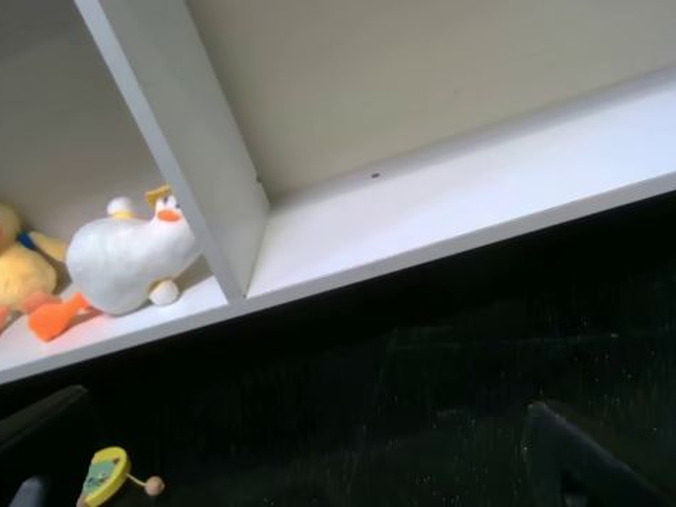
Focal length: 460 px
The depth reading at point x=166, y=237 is thirty-three centimetres.
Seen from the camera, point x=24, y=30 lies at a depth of thirty-seven centimetres.
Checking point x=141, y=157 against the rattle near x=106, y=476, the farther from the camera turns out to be point x=141, y=157.
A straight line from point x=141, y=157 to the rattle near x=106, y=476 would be twenty-seven centimetres long.
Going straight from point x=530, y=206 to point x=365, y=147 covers twenty-one centimetres.
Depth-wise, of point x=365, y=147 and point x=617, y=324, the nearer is point x=617, y=324.
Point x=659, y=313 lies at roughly thirty-one centimetres from the camera.
